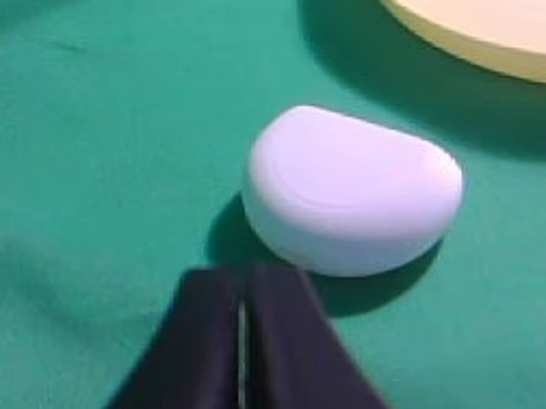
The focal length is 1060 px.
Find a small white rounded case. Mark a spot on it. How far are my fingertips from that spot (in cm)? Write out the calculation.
Where the fingertips would meet: pixel (247, 348), depth ≈ 12.0 cm
Small white rounded case: pixel (352, 189), depth ≈ 27.4 cm
Forward = object depth - fingertip depth = 27.4 - 12.0 = 15.4 cm
Right of the fingertips ≈ 3.0 cm
Down from the fingertips ≈ -0.1 cm
Distance = √(forward² + right² + down²) = √(15.4² + 3.0² + (-0.1)²) = 15.7 cm
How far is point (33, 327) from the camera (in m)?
0.304
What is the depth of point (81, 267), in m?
0.315
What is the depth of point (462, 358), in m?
0.264
